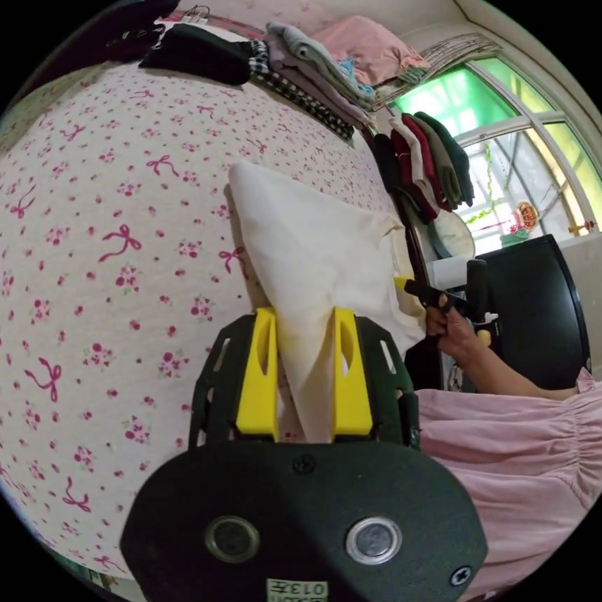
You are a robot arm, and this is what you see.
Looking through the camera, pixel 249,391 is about 72 mm away.
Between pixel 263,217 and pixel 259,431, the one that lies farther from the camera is pixel 263,217.
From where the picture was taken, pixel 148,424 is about 97 mm away.
